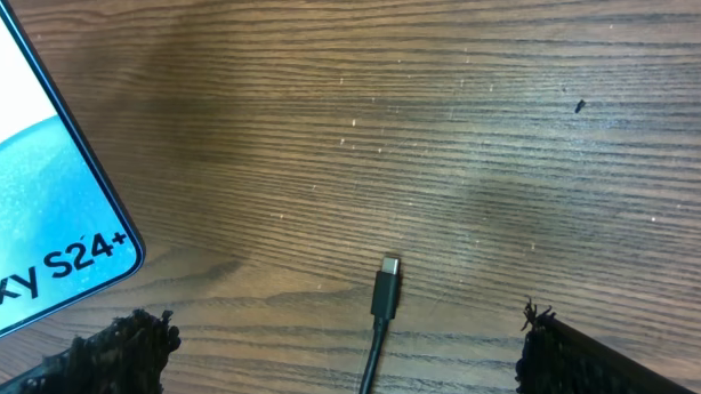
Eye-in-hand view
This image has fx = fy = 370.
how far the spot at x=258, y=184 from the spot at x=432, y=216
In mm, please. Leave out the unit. 95
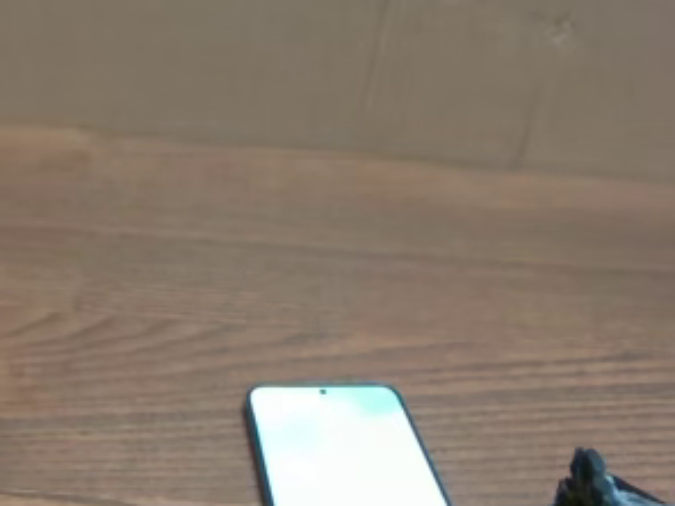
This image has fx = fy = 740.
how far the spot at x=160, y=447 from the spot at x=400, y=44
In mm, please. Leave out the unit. 387
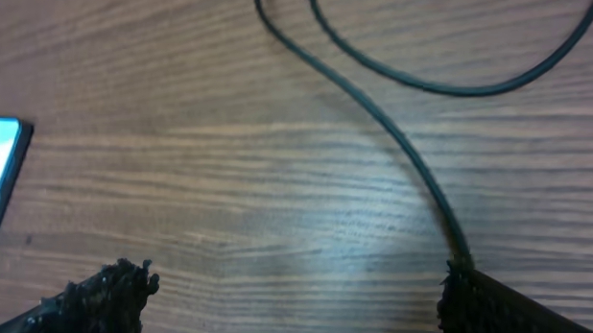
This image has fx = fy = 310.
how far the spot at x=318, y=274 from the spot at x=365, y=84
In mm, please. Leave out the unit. 110
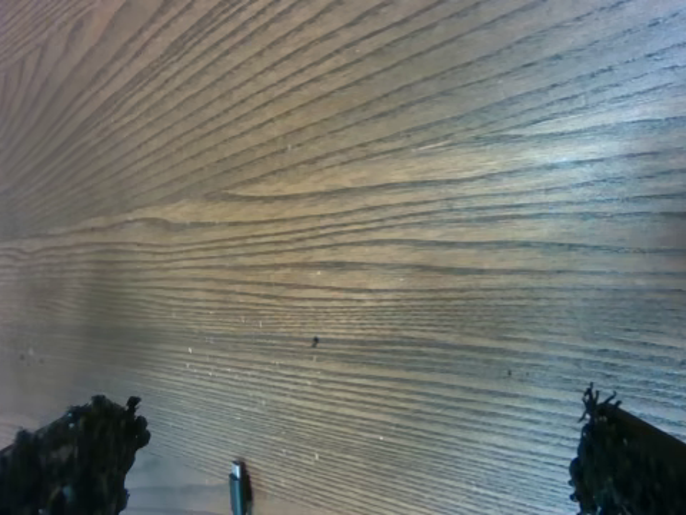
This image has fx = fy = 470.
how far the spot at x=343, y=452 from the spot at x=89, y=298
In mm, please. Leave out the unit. 223
